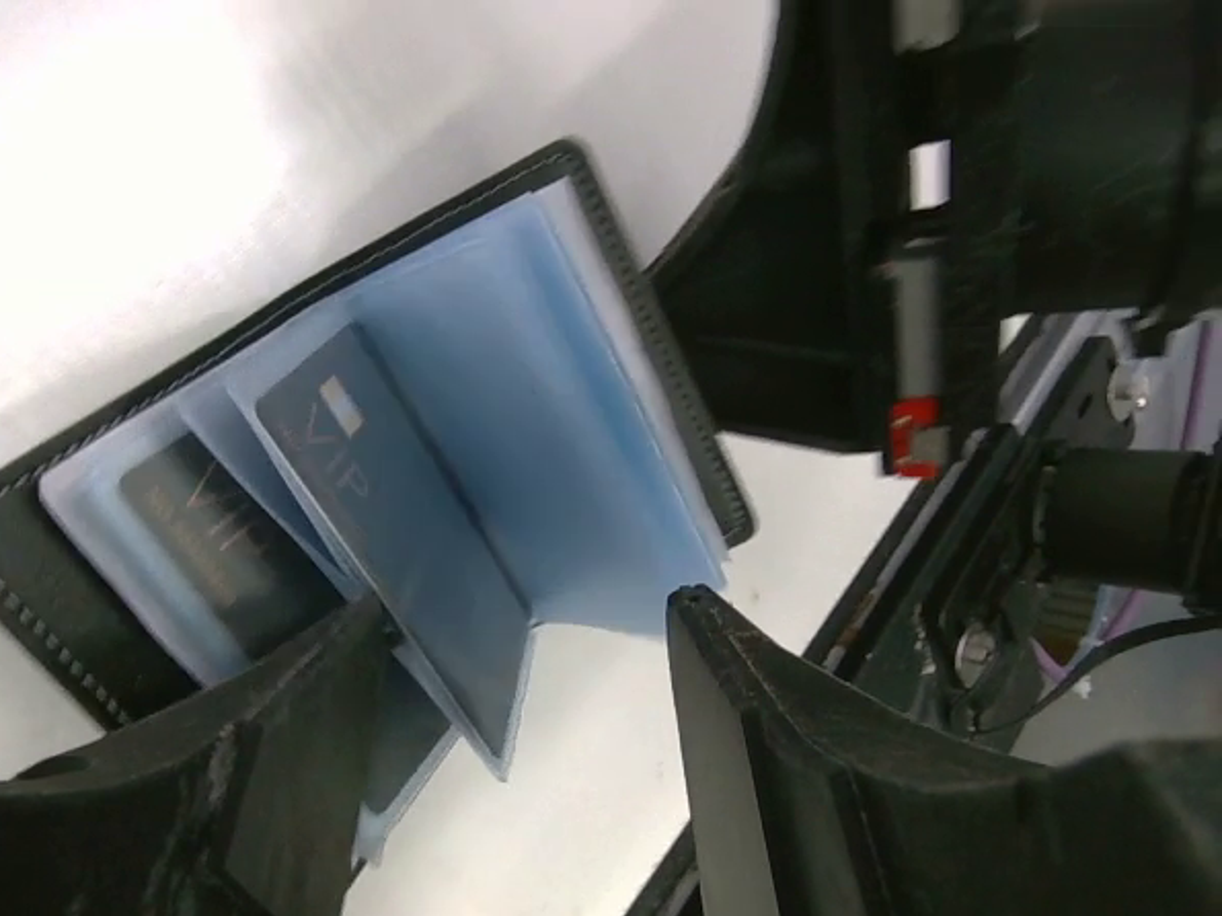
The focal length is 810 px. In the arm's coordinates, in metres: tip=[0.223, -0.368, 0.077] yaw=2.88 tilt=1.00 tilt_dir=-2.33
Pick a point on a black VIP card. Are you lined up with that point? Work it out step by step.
Black VIP card: pixel (243, 563)
Spot straight below the gripper: (479, 590)
Offset right in the picture ≈ -0.047 m
Offset up in the picture ≈ 0.009 m
Picture right, in the arm's axes = (cos(yaw), sin(yaw)) = (cos(2.88), sin(2.88)) = (-0.966, 0.259)
Picture up, in the arm's axes = (-sin(yaw), cos(yaw)) = (-0.259, -0.966)
Move = offset right * picture right + offset up * picture up = -0.047 * (-0.966, 0.259) + 0.009 * (-0.259, -0.966) = (0.043, -0.021) m
Target = tip + move = (0.223, -0.368) + (0.043, -0.021) = (0.266, -0.389) m
Length of the move = sqrt(0.043^2 + (-0.021)^2) = 0.048 m
Lined up (within 0.02 m)? 0.048 >= 0.02, so no
